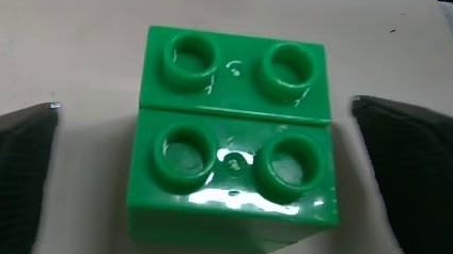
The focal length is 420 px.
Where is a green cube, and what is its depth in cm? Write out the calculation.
Pixel: (235, 144)
Opposite edges: (136, 133), (334, 156)
Apparent span = √((334 - 136)² + (156 - 133)²) = 199 px
True span ≈ 3.5 cm
Depth = focal length · true span / apparent span = 420 · 3.5 / 199 = 7.4 cm
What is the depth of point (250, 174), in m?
0.07
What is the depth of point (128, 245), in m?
0.09
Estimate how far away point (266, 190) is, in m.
0.07
